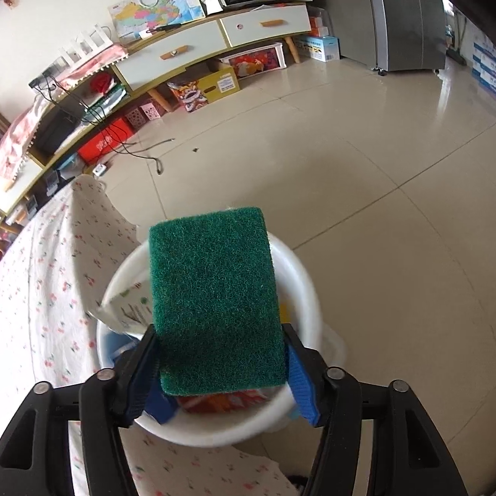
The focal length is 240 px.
Input: What's the grasp width for the sponge in inches? Round it.
Output: About 2 inches.
Input: I want to know how far the sponge is from the camera. Report lengths in inches. Round it.
Output: 4 inches from the camera.
